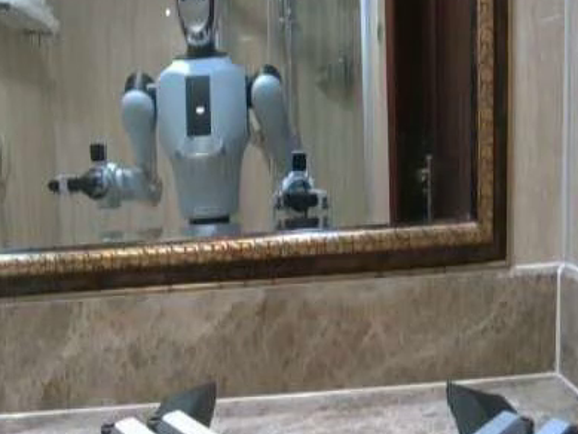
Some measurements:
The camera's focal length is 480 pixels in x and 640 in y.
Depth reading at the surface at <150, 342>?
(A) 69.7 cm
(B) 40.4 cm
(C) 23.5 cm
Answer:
(A) 69.7 cm
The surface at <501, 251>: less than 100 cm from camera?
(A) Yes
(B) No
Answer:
(A) Yes
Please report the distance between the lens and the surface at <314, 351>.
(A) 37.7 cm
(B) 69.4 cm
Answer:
(B) 69.4 cm
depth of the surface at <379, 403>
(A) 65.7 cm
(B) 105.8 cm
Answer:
(A) 65.7 cm
